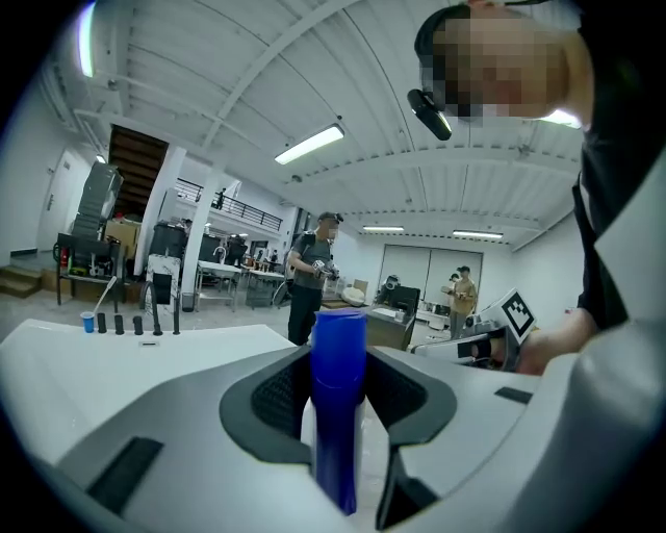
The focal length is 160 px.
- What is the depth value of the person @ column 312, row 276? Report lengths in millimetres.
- approx. 1578 millimetres
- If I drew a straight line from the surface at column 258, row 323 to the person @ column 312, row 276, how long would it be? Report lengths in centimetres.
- approx. 162.9 centimetres
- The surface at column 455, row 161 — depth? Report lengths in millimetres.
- approx. 1477 millimetres
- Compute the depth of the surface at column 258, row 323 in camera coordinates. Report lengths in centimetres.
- approx. 245.3 centimetres
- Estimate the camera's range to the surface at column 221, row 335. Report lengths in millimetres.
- approx. 766 millimetres
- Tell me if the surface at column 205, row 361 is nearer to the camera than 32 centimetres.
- no
